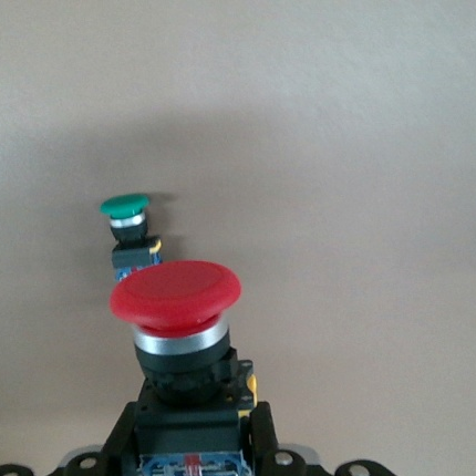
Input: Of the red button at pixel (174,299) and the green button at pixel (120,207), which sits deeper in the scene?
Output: The farther one is the green button.
